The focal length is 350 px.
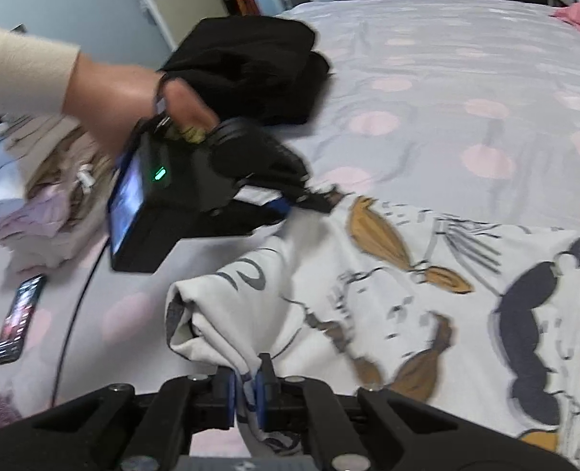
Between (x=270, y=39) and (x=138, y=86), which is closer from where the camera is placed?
(x=138, y=86)

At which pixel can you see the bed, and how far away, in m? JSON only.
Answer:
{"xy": [468, 73], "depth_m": 0.566}

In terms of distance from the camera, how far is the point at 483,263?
26.8cm

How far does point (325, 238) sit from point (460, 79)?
1.498 ft

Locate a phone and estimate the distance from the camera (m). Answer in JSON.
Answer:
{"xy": [18, 319], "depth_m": 0.422}

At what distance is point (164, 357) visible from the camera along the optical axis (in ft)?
1.03

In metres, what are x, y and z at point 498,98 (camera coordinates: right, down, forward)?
(0.342, -0.229, 0.483)

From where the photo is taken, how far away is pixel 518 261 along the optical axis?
0.845 ft

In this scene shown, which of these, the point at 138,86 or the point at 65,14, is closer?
the point at 138,86

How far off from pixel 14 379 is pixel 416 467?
51.0 cm

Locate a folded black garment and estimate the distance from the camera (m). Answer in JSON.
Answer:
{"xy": [253, 68], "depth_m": 0.458}

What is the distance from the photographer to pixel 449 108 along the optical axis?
1.608 feet

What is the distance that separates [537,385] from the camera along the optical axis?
0.19 m

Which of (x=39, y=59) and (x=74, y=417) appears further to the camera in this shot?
(x=39, y=59)

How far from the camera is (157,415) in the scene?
6.9cm

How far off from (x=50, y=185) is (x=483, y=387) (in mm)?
545

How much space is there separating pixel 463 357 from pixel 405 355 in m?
0.04

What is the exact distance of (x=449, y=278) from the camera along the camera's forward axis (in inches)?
10.66

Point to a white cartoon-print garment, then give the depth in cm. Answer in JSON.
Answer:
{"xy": [468, 298], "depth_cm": 25.6}

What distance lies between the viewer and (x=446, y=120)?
0.47m

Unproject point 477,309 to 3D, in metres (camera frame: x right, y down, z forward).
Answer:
(0.147, 0.053, 0.249)
